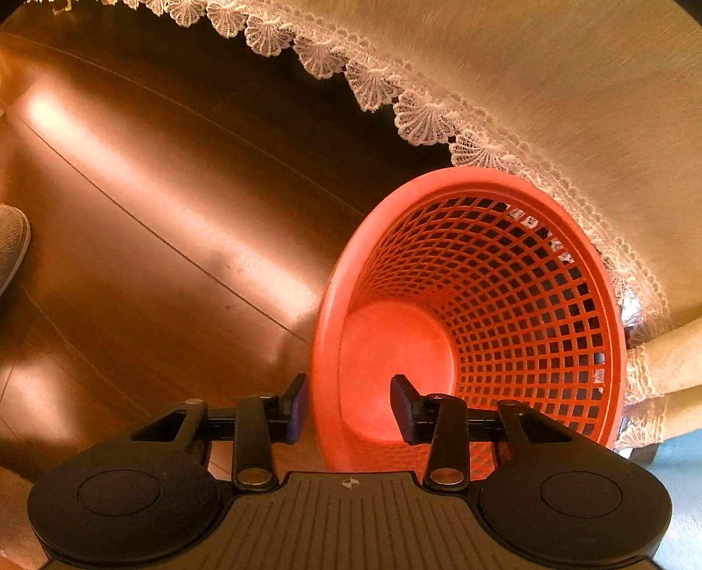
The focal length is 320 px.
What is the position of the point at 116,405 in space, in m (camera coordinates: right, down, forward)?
(-0.206, 0.091, 0.261)

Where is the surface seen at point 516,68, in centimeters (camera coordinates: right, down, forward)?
(10.3, -13.6, 12.9)

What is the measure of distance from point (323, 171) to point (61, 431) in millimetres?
382

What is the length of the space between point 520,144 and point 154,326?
0.33 m

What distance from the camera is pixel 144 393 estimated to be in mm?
270

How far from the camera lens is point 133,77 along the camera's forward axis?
11.49 inches

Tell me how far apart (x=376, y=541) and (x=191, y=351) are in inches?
11.03

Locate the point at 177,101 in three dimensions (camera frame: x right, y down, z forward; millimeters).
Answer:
(-182, -244, 304)

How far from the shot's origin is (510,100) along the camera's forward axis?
0.491ft

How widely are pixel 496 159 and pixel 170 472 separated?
9.37 inches

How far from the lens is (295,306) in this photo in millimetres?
306

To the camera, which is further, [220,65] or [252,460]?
[220,65]

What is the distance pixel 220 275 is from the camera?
299mm

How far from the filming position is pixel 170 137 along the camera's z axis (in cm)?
29.9

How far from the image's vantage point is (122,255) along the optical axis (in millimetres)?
283

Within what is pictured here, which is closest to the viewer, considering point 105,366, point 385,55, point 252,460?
point 252,460

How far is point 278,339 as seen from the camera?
304 millimetres

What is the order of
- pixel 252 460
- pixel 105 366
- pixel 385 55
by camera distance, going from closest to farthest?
pixel 252 460
pixel 385 55
pixel 105 366

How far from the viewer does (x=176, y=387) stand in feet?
0.91

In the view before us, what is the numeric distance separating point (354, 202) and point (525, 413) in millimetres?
270

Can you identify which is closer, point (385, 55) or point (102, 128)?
point (385, 55)

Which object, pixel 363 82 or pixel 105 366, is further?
pixel 105 366

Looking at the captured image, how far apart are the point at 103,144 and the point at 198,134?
12.0 cm
